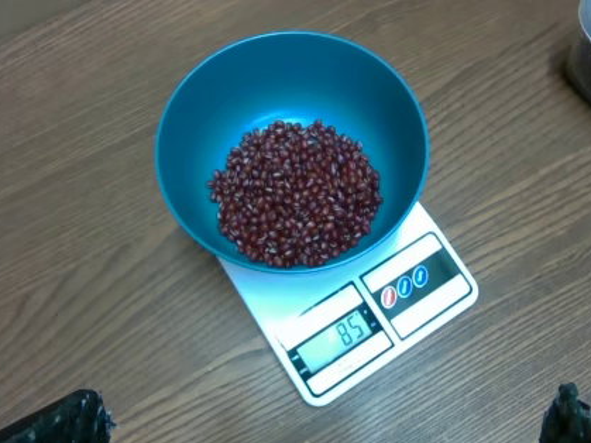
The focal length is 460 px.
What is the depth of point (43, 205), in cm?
37.7
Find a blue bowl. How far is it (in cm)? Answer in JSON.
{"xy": [292, 76], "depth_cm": 33.4}
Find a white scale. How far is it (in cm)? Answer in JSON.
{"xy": [343, 316], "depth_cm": 33.1}
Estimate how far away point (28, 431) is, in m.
0.073
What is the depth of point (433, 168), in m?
0.391
